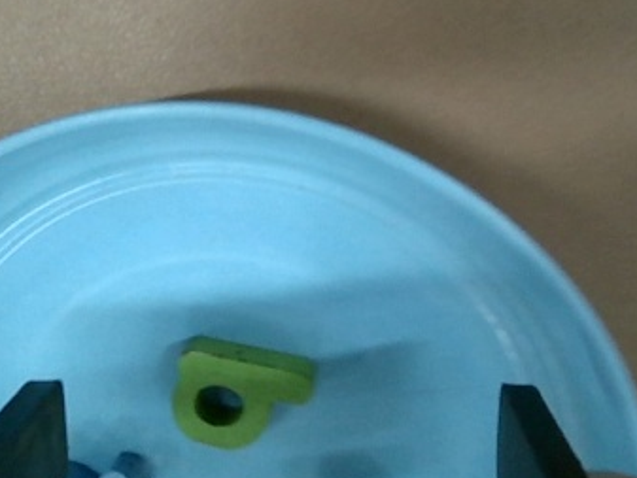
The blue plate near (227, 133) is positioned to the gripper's left.
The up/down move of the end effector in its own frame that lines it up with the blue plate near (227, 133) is 0.066 m up.
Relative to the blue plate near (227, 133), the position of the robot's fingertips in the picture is lower.
